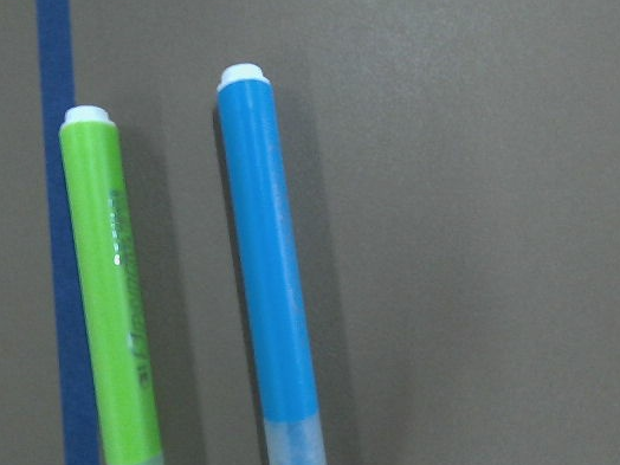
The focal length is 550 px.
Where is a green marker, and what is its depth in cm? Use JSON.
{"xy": [89, 136], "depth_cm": 14.9}
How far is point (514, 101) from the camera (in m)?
0.162
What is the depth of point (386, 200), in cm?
16.1
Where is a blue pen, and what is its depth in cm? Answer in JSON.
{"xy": [246, 97], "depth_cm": 14.8}
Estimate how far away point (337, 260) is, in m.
0.161
